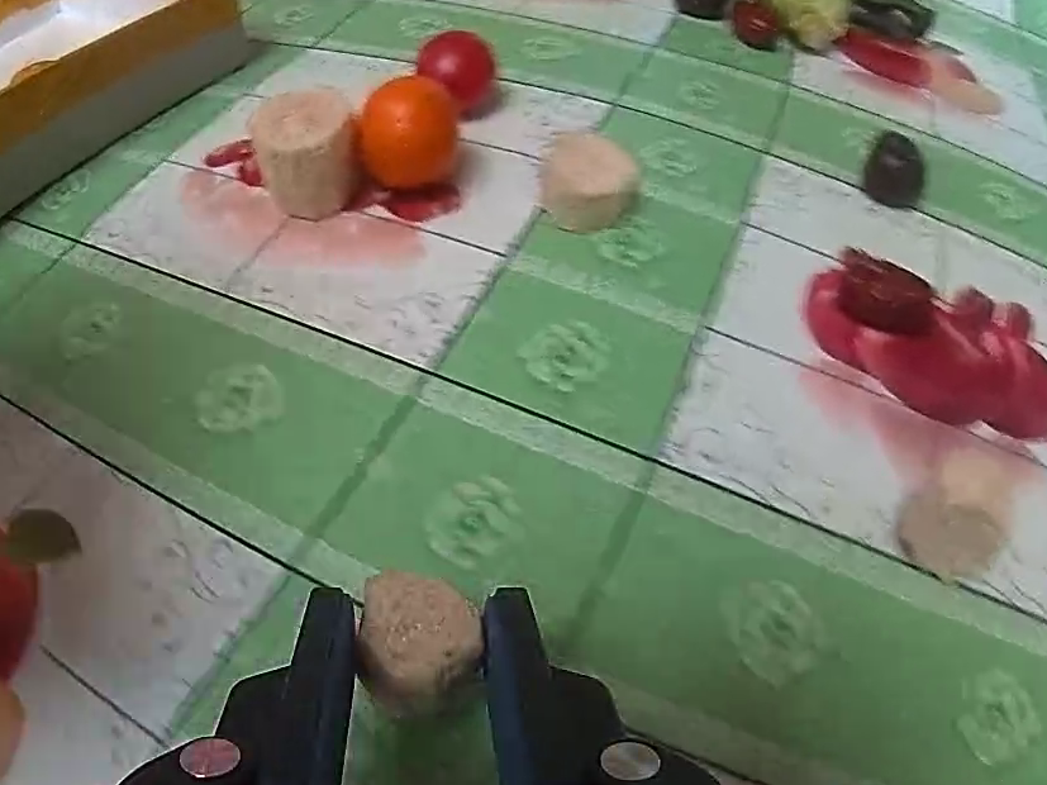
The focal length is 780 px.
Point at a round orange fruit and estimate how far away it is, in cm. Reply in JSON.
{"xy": [412, 115], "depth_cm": 21.0}
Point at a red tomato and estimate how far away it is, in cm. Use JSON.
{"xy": [453, 58], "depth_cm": 24.4}
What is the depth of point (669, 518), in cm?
15.9
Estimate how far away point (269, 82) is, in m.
0.290
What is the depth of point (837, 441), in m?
0.167
